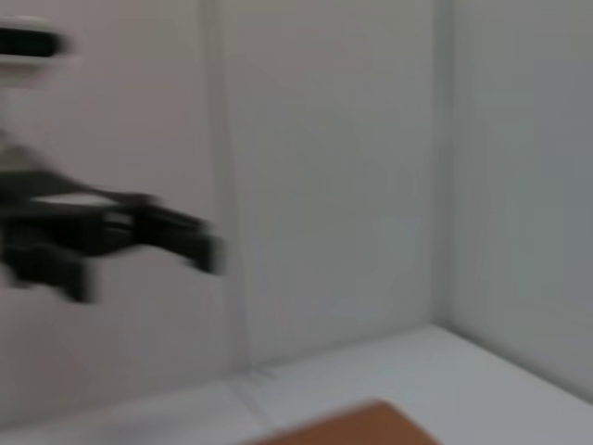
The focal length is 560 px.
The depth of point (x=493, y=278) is 0.852 m.
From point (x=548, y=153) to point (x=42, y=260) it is 0.619 m.
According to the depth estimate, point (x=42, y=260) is 0.388 m from the camera.
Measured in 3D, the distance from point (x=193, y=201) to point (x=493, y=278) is 0.460 m.
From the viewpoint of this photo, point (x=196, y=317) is 0.767 m away.
